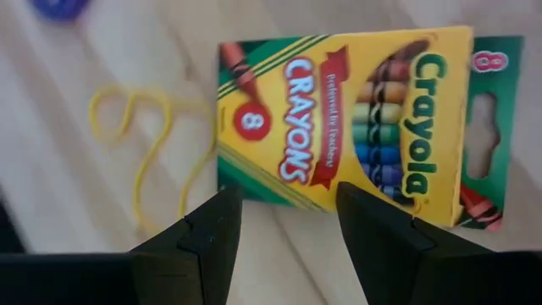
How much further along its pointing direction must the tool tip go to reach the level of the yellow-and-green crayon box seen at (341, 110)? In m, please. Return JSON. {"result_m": 0.016}
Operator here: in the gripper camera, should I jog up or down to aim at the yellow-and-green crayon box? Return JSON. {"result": "up"}
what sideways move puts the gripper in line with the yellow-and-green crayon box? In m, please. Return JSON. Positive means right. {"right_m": 0.019}
